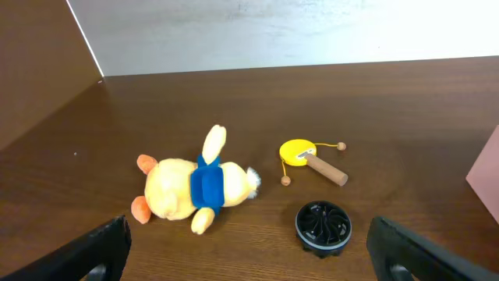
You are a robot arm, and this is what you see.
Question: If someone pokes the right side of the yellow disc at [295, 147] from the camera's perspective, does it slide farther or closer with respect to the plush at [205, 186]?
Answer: closer

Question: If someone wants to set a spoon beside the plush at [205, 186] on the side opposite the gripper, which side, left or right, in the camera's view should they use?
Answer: left

